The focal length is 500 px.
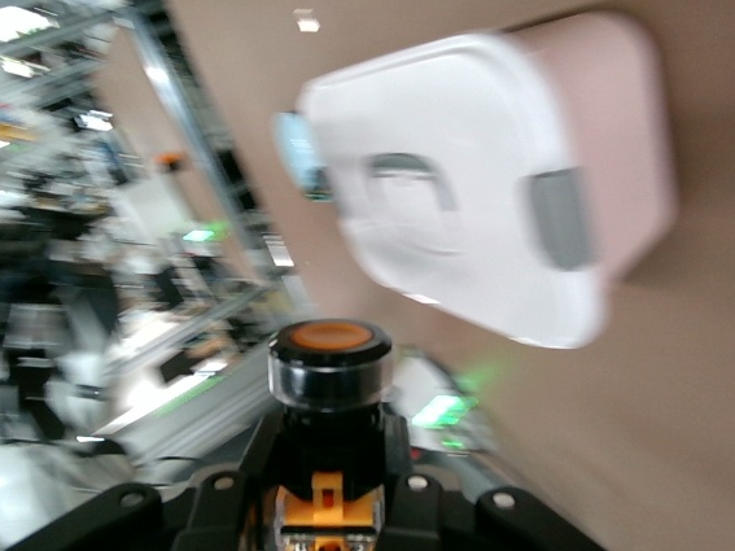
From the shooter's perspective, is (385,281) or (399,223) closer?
(399,223)

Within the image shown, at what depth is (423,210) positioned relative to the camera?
0.42 m

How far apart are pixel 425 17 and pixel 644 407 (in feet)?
1.60

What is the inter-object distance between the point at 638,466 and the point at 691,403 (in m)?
0.17

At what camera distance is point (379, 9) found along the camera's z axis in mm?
576

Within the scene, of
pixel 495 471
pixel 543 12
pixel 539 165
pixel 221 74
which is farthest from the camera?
pixel 221 74

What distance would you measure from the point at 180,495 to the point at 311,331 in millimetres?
55

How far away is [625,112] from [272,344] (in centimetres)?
30.8

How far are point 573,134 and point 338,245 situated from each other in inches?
32.15

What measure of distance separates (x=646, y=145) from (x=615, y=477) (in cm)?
50.0

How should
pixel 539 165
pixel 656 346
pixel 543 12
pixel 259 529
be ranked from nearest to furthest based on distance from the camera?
1. pixel 259 529
2. pixel 539 165
3. pixel 543 12
4. pixel 656 346

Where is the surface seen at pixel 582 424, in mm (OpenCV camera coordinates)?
(289, 201, 674)

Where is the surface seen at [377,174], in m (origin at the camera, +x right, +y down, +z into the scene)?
(0.009, -0.092, 0.453)

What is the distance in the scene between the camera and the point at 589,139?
31.0 centimetres

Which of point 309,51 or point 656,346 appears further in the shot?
point 309,51

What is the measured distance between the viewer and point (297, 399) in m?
0.13

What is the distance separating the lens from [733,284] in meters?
0.39

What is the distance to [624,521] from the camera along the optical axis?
2.341 feet

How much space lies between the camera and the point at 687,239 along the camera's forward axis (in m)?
0.41

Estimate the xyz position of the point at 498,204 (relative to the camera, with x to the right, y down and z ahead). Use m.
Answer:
(0.089, -0.048, 0.338)

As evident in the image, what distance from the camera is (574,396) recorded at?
2.146 feet

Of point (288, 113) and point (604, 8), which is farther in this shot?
point (288, 113)

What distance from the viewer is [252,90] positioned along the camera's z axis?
1.05 meters
